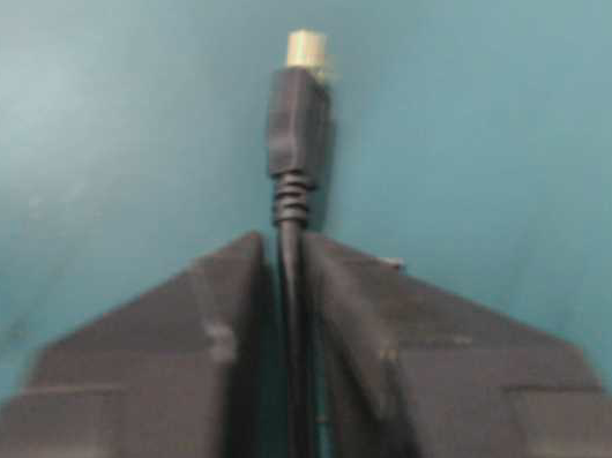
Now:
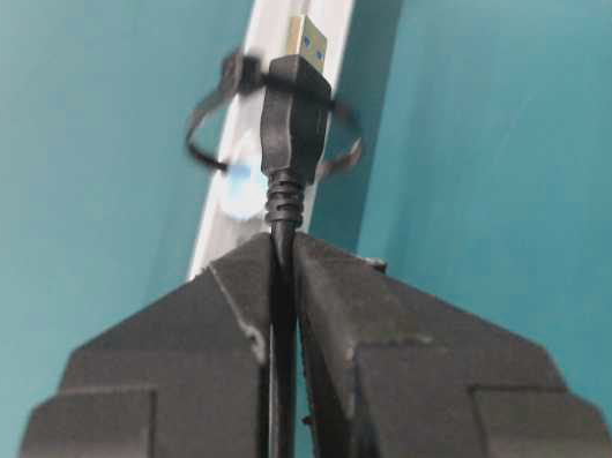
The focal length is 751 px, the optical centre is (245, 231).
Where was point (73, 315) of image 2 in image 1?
out of view
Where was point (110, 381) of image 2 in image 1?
on the gripper
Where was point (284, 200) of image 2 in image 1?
moved
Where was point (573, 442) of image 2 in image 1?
on the gripper
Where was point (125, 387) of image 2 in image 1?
on the gripper
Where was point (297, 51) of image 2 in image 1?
moved
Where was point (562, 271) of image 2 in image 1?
out of view
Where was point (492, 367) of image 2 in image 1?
on the gripper
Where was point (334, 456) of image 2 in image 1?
on the gripper
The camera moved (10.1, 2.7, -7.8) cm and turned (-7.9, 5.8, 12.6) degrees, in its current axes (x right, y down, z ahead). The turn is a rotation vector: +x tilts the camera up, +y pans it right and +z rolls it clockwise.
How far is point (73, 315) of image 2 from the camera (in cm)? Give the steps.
Match in image 1: out of view, so can't triangulate
Depth by eye ≈ 21.9 cm
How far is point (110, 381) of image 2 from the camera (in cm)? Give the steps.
Match in image 1: it moves with the camera, so can't triangulate
Depth by eye ≈ 8.1 cm
